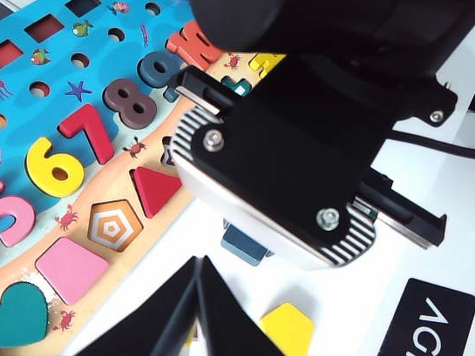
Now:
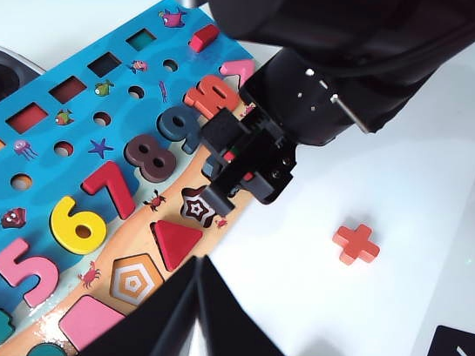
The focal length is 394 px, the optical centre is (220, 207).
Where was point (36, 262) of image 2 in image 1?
[11, 202]
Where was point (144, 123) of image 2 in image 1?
[124, 67]
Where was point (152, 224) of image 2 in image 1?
[131, 170]
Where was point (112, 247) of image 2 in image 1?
[90, 191]
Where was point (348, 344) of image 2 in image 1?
[321, 291]
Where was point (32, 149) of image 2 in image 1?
[7, 88]
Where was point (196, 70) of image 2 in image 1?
[180, 15]
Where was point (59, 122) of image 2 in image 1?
[35, 61]
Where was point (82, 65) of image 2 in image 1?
[59, 4]
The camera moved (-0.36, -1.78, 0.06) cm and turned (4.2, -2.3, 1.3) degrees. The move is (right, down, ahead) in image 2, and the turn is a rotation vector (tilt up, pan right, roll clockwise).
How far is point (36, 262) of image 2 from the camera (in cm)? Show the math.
Match in image 1: (11, 202)
Lens distortion: small
Corrected for the turn = (11, 202) rotated by (-4.2, 2.3, -1.3) degrees = (31, 235)
Parallax in y = 235 - 262 = -27 px
Pixels from centre = 235 - 207 = 28 px
Depth = (focal length * move down - pixels from centre * move ahead) / parallax = (394 * (-1.78) - 28 * 0.06) / (-27) = (-701.32 - 1.68) / (-27) = -703 / (-27) = 26.0 cm
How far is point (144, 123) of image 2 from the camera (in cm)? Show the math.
Match in image 1: (124, 67)
Lens distortion: small
Corrected for the turn = (124, 67) rotated by (-4.2, 2.3, -1.3) degrees = (140, 102)
Parallax in y = 102 - 123 = -21 px
Pixels from centre = 102 - 207 = -105 px
Depth = (focal length * move down - pixels from centre * move ahead) / parallax = (394 * (-1.78) - (-105) * 0.06) / (-21) = (-701.32 - (-6.3)) / (-21) = -695.02 / (-21) = 33.1 cm
